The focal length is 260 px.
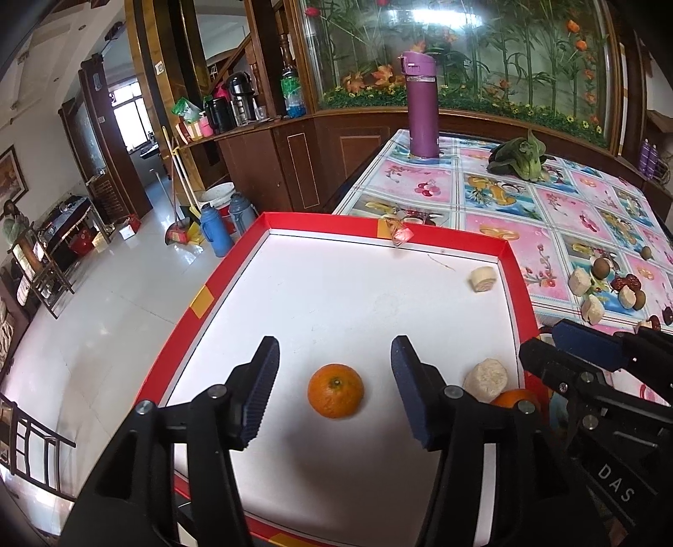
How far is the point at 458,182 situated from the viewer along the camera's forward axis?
369 millimetres

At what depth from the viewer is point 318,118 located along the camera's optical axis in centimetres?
122.9

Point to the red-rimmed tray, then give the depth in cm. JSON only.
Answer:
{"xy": [235, 269], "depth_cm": 23.7}

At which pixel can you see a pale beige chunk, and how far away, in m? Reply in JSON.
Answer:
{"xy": [485, 379], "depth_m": 0.125}

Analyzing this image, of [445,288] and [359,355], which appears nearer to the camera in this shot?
[359,355]

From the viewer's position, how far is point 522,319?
6.45 inches

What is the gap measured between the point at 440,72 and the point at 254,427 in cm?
149.4

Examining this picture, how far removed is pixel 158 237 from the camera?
6.838 ft

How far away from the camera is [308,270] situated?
9.54 inches

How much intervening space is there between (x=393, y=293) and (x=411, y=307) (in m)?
0.021

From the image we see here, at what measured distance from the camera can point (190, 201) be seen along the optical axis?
1.770 metres

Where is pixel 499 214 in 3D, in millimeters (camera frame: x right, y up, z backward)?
(225, 85, -291)

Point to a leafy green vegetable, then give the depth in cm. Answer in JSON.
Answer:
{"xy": [522, 161], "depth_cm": 34.2}

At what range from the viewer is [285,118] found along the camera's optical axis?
124.3 cm

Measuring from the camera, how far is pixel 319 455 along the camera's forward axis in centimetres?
12.7

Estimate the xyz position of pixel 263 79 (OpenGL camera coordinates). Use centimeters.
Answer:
(-40.1, 112.9, -112.0)

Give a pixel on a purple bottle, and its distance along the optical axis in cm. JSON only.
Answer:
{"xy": [423, 105], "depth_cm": 39.1}

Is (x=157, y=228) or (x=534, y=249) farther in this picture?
(x=157, y=228)

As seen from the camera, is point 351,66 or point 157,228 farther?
point 157,228

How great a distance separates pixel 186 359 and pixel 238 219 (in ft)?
4.661

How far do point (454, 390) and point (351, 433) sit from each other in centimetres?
8.8
